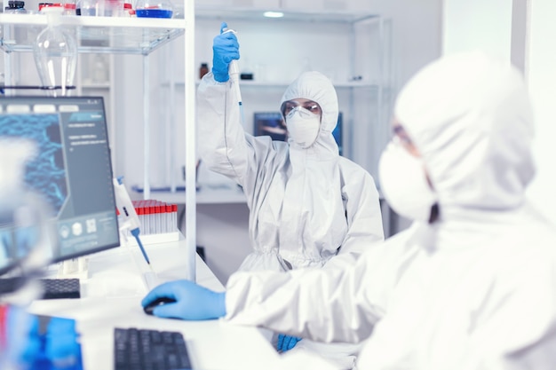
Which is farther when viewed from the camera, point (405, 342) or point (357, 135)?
point (357, 135)

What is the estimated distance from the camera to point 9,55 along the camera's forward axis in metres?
2.57

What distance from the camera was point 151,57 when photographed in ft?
14.1

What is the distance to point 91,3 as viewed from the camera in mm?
1717

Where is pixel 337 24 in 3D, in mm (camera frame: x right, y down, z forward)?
(386, -1050, 4613)

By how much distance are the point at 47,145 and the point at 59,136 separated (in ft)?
0.10

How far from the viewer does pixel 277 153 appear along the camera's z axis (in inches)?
101

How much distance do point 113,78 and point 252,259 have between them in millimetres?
2095

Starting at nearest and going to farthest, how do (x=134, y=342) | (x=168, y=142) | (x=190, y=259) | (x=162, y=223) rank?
(x=134, y=342)
(x=190, y=259)
(x=162, y=223)
(x=168, y=142)

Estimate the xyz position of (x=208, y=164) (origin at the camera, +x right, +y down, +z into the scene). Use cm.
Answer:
(-24, -7, 240)

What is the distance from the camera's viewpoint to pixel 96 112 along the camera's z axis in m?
1.42

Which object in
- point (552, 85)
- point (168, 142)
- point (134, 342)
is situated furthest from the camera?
point (168, 142)

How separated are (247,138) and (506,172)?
1.51 meters

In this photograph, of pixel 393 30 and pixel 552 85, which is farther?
pixel 393 30

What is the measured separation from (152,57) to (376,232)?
7.90ft

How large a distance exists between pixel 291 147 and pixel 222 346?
1.33 metres

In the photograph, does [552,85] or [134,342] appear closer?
[134,342]

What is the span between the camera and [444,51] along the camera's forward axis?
14.4ft

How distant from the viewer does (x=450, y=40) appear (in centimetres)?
434

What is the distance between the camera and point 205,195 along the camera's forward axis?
13.4 ft

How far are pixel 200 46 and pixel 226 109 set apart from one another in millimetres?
2221

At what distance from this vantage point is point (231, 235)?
4.52 metres

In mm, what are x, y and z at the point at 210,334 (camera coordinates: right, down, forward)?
(-131, 291, 1378)
